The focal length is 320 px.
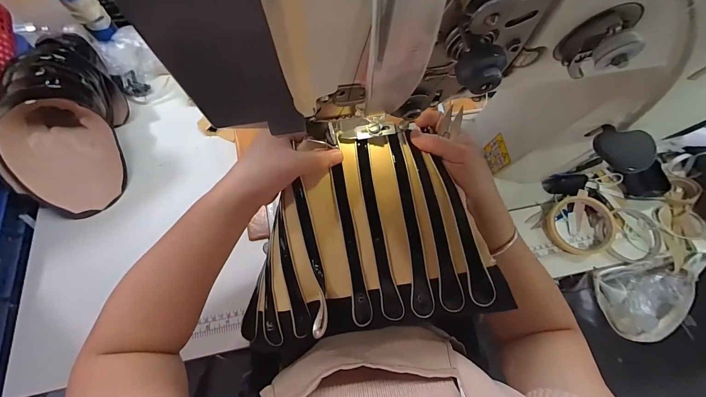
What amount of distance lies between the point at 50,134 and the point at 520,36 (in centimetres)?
65.4

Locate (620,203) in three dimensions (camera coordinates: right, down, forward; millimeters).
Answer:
(420, 8, 497)

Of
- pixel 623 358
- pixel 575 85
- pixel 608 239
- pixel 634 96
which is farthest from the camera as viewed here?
pixel 623 358

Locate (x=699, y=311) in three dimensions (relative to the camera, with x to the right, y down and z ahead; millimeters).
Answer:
(1165, 378, 1065)

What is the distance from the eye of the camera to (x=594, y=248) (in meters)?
0.482

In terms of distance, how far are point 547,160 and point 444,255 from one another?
319 millimetres

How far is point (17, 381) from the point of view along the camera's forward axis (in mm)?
411

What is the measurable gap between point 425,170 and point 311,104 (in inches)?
6.77

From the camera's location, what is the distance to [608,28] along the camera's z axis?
158 millimetres

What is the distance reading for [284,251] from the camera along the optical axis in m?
0.327

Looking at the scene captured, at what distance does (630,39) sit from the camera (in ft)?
0.536

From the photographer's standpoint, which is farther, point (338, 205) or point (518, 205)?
point (518, 205)

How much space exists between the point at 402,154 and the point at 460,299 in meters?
0.157

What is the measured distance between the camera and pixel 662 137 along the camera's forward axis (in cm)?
39.6

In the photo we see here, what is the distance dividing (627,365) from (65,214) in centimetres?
156.6

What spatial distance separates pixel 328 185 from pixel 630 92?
286mm

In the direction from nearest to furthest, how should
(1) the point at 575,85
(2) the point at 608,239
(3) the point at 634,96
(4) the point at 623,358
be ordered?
(3) the point at 634,96 < (1) the point at 575,85 < (2) the point at 608,239 < (4) the point at 623,358

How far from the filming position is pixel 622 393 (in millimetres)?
1060

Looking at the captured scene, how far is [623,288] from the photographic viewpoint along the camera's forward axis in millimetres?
489

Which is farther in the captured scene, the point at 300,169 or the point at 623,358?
the point at 623,358

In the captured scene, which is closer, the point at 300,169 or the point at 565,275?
the point at 300,169

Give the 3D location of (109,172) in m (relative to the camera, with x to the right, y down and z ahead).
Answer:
(-0.391, -0.042, 0.508)

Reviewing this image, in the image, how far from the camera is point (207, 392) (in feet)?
3.265
